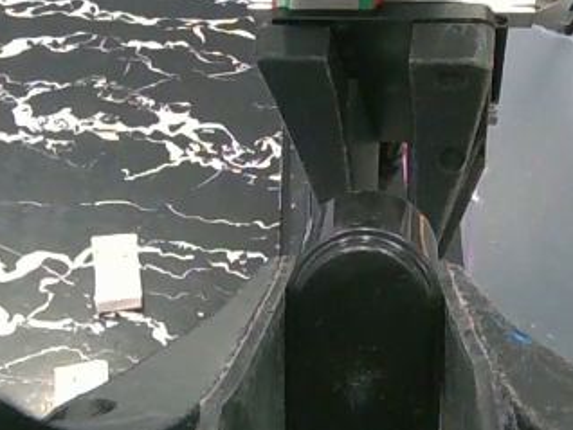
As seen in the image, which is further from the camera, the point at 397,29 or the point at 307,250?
the point at 397,29

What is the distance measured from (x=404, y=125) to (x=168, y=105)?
1.352ft

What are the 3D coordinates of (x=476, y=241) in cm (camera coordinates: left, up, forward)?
(-16.0, -2.3, 58.2)

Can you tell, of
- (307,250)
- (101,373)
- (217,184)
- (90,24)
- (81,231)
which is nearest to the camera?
(307,250)

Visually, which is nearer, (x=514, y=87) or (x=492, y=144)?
(x=492, y=144)

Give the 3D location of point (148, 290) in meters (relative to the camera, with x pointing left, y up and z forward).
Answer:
(0.095, -0.053, 0.514)

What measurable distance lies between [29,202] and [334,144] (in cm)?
38.5

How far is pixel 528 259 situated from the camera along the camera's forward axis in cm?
57.7

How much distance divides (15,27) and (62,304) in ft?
0.937

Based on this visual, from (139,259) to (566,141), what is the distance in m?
0.421

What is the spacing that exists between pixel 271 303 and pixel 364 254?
1.7 centimetres

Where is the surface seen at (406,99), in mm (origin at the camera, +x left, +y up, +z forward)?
(-39, 37, 225)

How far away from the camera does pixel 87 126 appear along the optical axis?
0.594 meters

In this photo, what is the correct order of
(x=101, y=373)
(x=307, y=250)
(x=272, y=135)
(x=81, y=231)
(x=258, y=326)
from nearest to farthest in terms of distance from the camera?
(x=258, y=326) < (x=307, y=250) < (x=101, y=373) < (x=81, y=231) < (x=272, y=135)

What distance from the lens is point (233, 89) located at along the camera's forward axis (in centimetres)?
64.5

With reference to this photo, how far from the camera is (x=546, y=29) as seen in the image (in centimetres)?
78.2

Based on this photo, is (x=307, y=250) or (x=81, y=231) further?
(x=81, y=231)

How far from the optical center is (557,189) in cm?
63.0

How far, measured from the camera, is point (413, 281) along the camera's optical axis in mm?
116

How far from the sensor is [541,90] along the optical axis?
710 millimetres

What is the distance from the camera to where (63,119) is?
23.39 inches

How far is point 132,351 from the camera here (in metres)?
0.486

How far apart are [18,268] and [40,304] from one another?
0.033 meters
